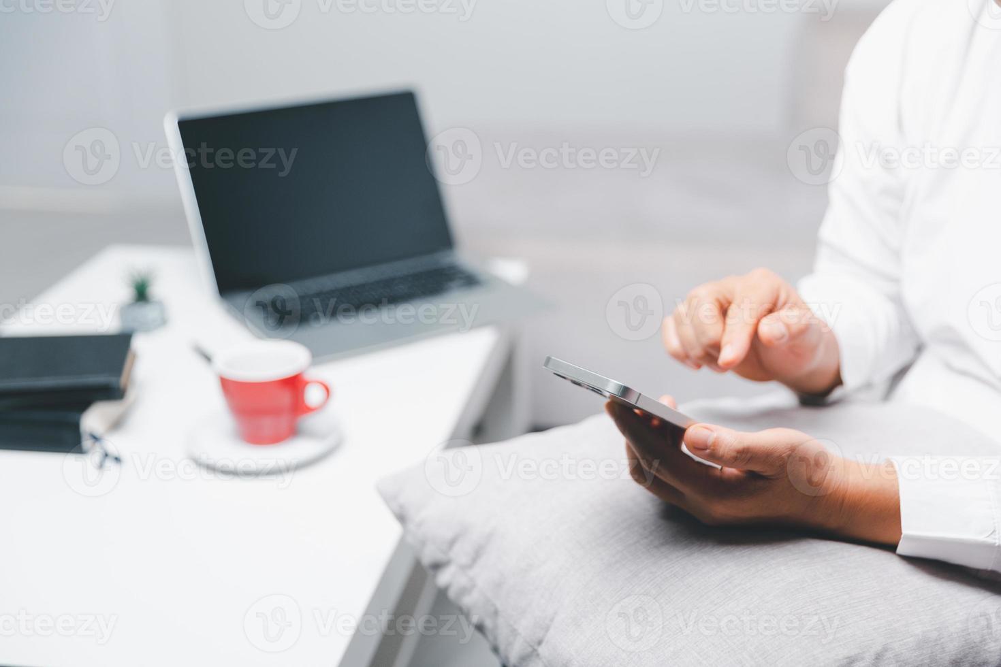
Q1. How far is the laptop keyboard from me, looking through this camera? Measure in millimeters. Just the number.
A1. 1425

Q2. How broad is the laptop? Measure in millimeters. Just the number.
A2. 306

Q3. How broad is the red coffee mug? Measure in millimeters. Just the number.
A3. 87

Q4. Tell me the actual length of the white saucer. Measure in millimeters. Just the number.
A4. 129

